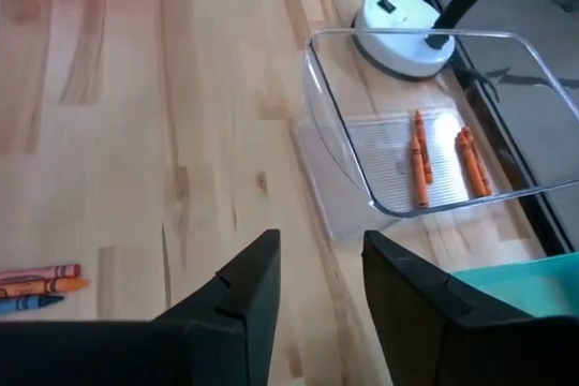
### If a wipe transition reveals the image starting from the left edge, is the gripper revealed before or after the red crayon at x=60, y=271?
after

### Suppose you stand behind the camera facing the same way. Which shoulder, left or right, is the red crayon at x=60, y=271 farther from?
right

